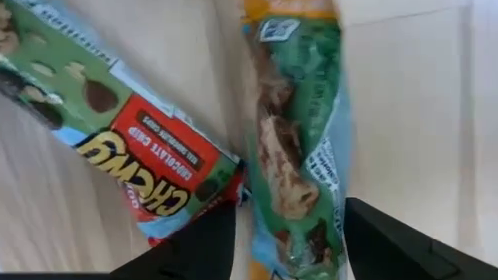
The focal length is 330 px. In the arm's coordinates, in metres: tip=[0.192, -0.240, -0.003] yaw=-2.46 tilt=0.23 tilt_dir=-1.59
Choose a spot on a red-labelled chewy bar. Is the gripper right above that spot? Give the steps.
Red-labelled chewy bar: at (130, 139)
Spot straight below the gripper: (292, 214)
Gap right in the image ≈ -0.049 m
Gap up in the image ≈ 0.027 m
Image right, in the arm's axes = (cos(yaw), sin(yaw)) = (cos(-2.46), sin(-2.46)) = (-0.777, -0.630)
Image up, in the arm's axes = (-sin(yaw), cos(yaw)) = (0.630, -0.777)
Move = gap right × image right + gap up × image up = -0.049 × (-0.777, -0.630) + 0.027 × (0.630, -0.777) = (0.055, 0.010) m
Goal = tip + move = (0.192, -0.240) + (0.055, 0.010) = (0.247, -0.230) m
Length of the move = √(0.055² + 0.010²) = 0.056 m
Lined up (within 0.02 m)? 0.056 ≥ 0.02, so no
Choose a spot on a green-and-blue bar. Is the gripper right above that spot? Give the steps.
Green-and-blue bar: at (296, 175)
Spot straight below the gripper: (292, 214)
Gap right in the image ≈ -0.003 m
Gap up in the image ≈ 0.017 m
Image right, in the arm's axes = (cos(yaw), sin(yaw)) = (cos(-2.46), sin(-2.46)) = (-0.777, -0.630)
Image up, in the arm's axes = (-sin(yaw), cos(yaw)) = (0.630, -0.777)
Move = gap right × image right + gap up × image up = -0.003 × (-0.777, -0.630) + 0.017 × (0.630, -0.777) = (0.013, -0.011) m
Goal = tip + move = (0.192, -0.240) + (0.013, -0.011) = (0.205, -0.251) m
Length of the move = √(0.013² + (-0.011)²) = 0.017 m
Lined up (within 0.02 m)? 0.017 < 0.02, so yes
